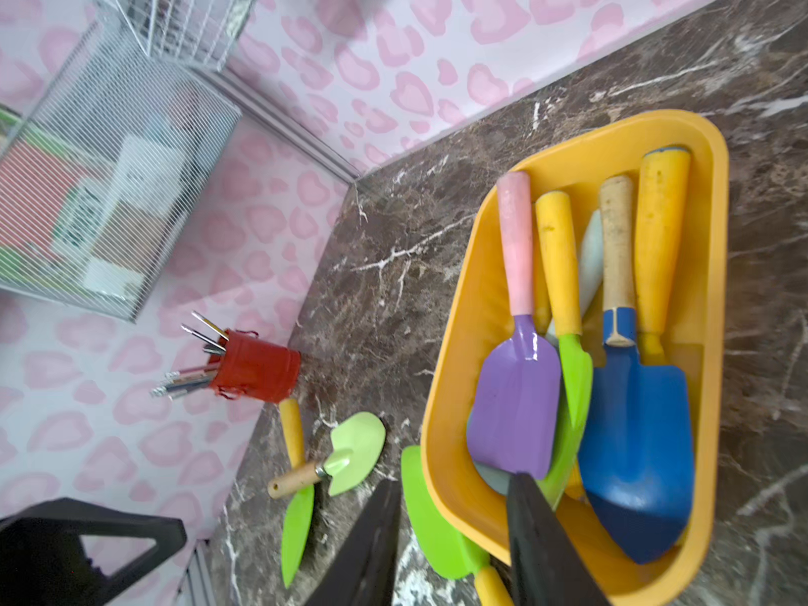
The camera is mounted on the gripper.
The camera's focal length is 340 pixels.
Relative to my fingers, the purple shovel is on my right.
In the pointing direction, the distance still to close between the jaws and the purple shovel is 12.1 cm.
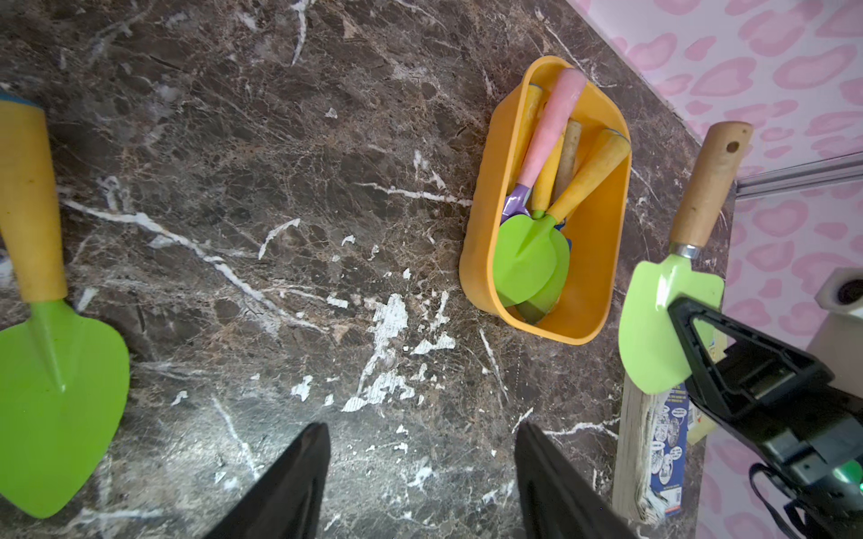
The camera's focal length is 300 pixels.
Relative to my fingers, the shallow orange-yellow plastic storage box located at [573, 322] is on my right.
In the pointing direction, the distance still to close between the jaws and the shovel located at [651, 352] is 11.9 cm.
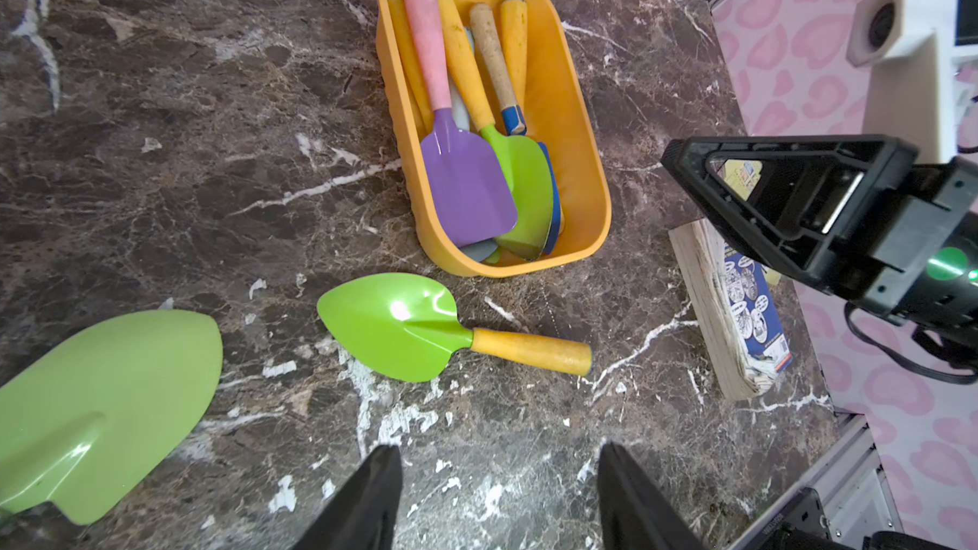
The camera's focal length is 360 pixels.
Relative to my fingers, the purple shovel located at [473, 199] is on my left.
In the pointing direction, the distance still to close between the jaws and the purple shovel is 21.2 cm.
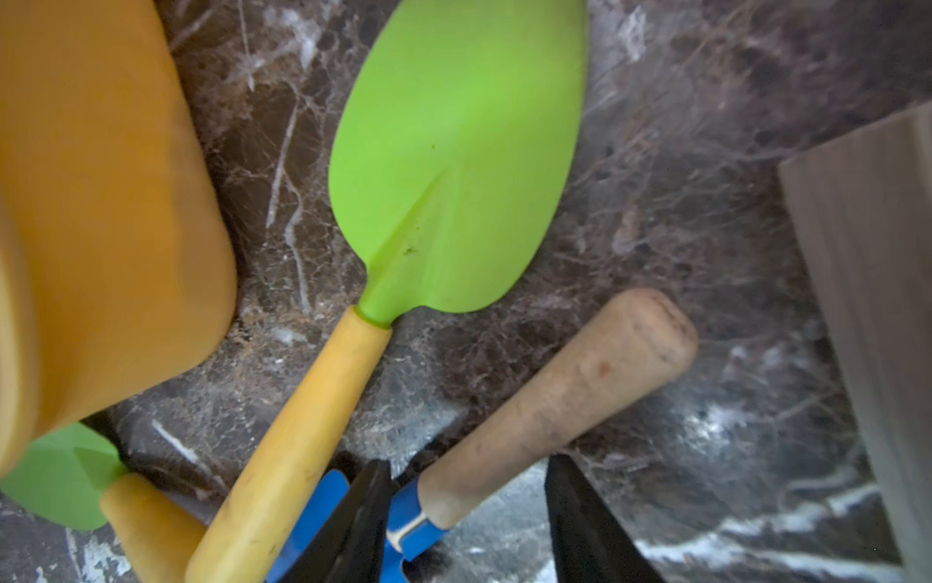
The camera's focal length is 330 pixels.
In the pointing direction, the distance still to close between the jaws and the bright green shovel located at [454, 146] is 4.3 cm.
